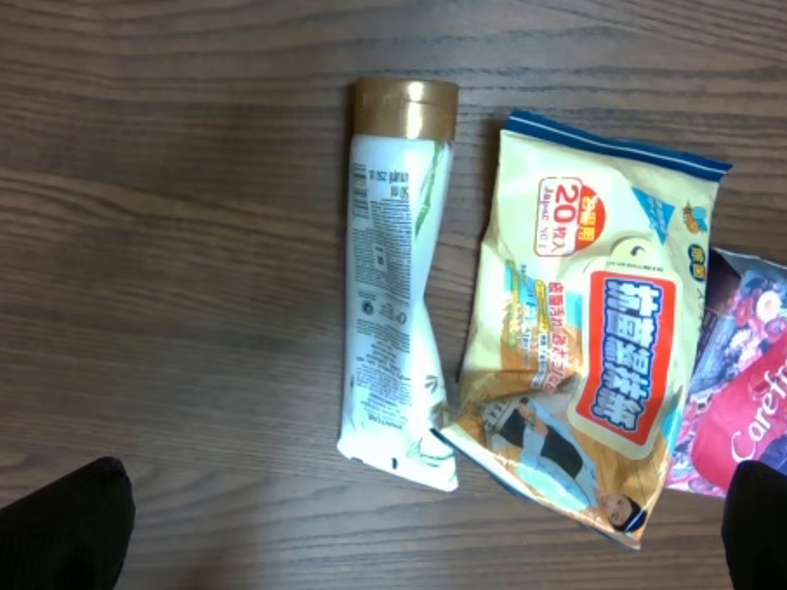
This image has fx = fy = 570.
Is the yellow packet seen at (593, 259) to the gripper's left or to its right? Right
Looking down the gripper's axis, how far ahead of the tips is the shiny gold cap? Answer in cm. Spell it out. Eighteen centimetres
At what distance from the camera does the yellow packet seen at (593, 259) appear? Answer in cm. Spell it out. Twenty-eight centimetres
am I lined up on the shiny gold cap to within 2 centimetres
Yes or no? No
